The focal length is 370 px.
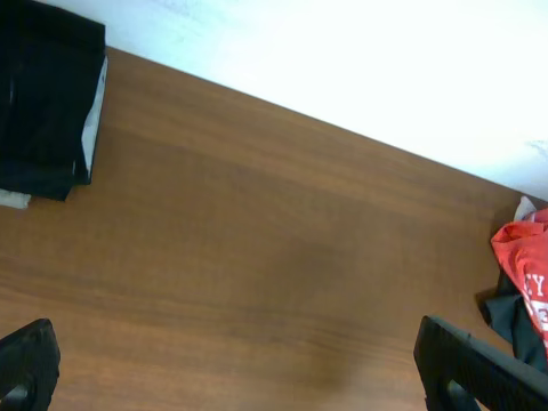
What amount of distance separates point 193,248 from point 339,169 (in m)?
0.325

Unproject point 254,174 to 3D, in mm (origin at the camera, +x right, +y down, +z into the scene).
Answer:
(-35, -53, 632)

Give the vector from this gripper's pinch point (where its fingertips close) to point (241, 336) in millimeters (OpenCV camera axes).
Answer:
(-38, 153, 432)

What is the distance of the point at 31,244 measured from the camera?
17.77 inches

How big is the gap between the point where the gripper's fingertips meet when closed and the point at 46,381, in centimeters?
4.8

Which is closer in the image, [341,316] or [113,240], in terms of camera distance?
[113,240]

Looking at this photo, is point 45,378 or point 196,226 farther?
point 196,226

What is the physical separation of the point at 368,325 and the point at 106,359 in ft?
1.322

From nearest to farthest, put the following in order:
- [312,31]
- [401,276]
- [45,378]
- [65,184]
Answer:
[45,378] → [65,184] → [312,31] → [401,276]

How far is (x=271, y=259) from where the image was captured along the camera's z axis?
0.589 metres

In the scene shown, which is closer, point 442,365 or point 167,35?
point 442,365

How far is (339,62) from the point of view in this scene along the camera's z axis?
60.5cm

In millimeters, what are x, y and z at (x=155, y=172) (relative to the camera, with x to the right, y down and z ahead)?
(-183, -50, 559)

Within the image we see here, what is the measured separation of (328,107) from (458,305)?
441 millimetres

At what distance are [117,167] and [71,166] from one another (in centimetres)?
8.5

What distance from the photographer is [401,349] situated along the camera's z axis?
2.073ft

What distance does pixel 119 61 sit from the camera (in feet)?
1.968

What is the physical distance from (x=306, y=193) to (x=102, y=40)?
1.358 feet

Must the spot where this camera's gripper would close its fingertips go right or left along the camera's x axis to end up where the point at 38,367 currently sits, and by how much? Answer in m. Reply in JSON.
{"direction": "left", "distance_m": 0.045}

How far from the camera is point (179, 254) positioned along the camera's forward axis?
530mm

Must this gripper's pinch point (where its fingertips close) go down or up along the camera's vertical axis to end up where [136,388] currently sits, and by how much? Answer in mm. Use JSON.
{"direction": "down", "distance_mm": 195}

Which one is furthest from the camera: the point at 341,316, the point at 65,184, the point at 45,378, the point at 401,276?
the point at 401,276

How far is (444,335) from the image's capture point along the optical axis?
0.285 feet

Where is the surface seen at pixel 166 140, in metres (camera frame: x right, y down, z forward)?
(-0.175, -0.104, 0.585)

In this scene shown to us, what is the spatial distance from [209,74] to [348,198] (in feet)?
1.104

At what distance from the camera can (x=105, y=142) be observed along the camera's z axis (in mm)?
542

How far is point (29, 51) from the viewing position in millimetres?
485
